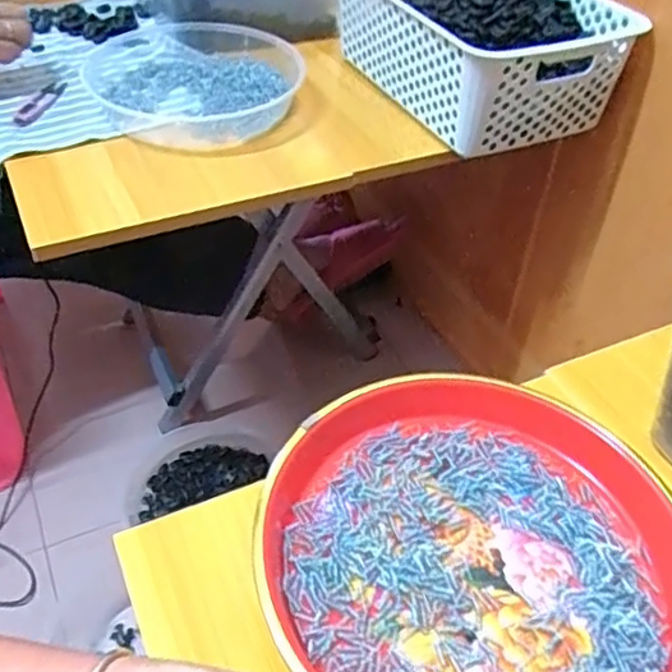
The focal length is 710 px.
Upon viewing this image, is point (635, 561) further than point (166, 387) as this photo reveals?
No

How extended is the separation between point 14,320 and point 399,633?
0.75 m

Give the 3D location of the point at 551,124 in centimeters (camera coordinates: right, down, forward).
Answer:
(23.7, -23.3, 79.2)

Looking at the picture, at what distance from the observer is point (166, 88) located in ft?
2.71

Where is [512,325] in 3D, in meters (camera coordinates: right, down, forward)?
(0.270, -0.017, 1.105)

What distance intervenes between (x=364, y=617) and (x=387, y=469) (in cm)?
9.1

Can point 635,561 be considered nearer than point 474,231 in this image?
Yes

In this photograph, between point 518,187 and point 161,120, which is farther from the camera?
point 518,187

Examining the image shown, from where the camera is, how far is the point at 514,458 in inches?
17.24

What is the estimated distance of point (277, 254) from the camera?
3.049ft

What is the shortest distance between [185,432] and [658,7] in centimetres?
79.1

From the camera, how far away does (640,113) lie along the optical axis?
0.84 m

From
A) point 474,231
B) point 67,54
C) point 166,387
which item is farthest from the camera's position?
point 474,231

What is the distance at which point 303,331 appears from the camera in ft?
3.79

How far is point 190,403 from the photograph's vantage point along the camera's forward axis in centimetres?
106.6

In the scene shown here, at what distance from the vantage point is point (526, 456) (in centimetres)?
44.0

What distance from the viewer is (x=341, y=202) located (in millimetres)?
1141

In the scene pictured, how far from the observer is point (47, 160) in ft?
2.27

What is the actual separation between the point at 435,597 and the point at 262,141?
532 millimetres

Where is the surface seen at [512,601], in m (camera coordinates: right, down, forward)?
(0.090, 0.135, 0.373)

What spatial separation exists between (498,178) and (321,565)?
84.9 centimetres

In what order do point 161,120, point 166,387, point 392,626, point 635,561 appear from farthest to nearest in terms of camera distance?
point 166,387, point 161,120, point 635,561, point 392,626

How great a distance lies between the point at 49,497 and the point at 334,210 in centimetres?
60.7
